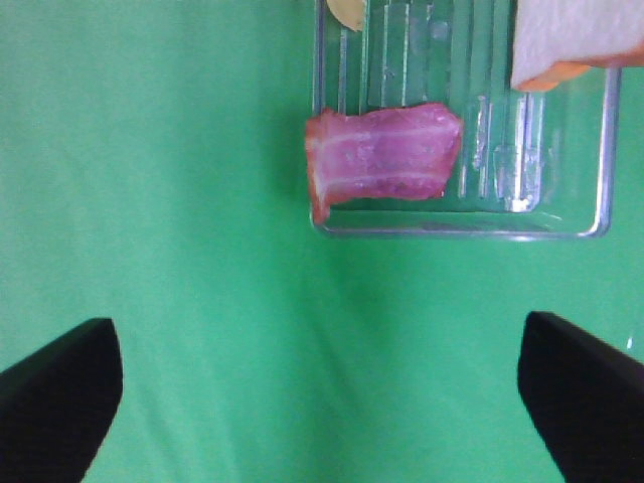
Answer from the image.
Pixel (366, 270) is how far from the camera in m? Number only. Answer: 0.26
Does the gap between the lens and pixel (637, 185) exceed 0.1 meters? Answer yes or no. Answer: Yes
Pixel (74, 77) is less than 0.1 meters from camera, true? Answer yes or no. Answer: No
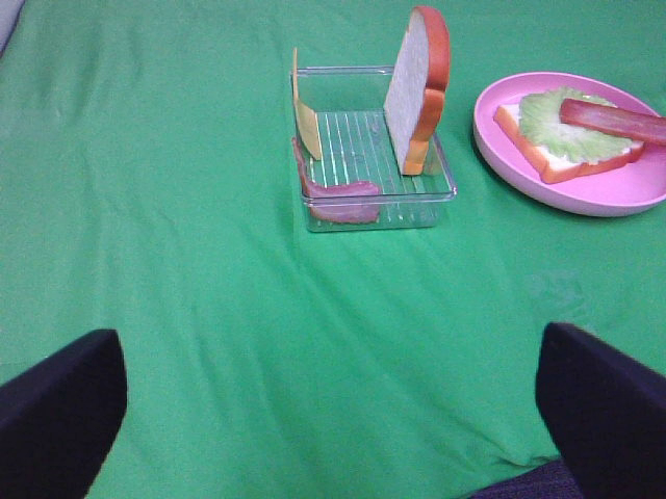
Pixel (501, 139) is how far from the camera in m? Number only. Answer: 0.55
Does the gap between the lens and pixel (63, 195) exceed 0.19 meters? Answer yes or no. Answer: Yes
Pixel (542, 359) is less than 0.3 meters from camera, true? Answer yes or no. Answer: Yes
